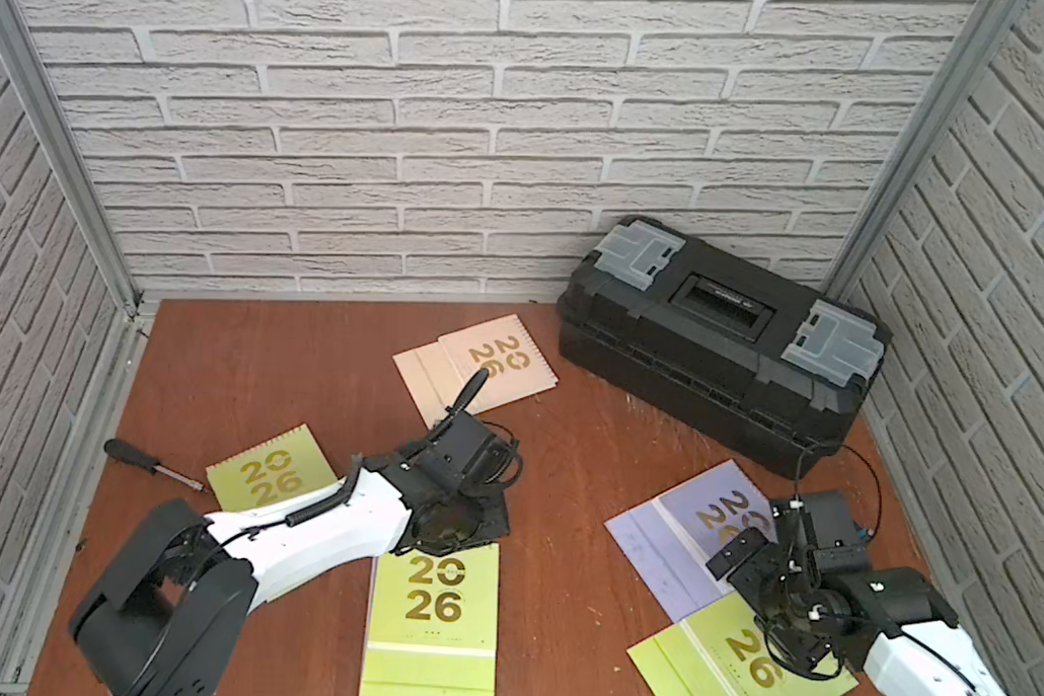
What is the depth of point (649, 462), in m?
1.04
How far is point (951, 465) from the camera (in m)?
0.98
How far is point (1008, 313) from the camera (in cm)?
87.9
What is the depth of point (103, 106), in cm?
100.8
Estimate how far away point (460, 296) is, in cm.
126.9
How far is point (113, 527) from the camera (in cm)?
96.5
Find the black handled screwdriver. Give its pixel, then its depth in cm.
(123, 449), 102.4 cm
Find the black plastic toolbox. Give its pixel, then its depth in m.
(766, 367), 0.928 m
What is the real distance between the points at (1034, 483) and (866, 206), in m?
0.48
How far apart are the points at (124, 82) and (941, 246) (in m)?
1.12
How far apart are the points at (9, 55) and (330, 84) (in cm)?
39.2
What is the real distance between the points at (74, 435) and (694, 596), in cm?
91.1
